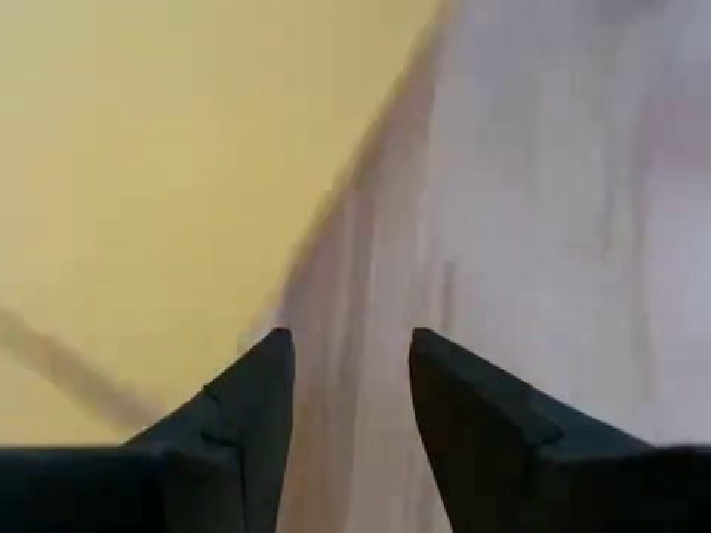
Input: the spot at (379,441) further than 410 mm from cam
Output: No.
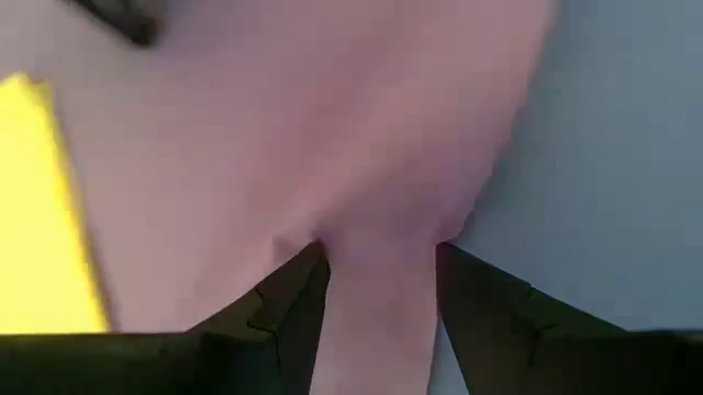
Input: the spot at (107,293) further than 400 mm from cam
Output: No.
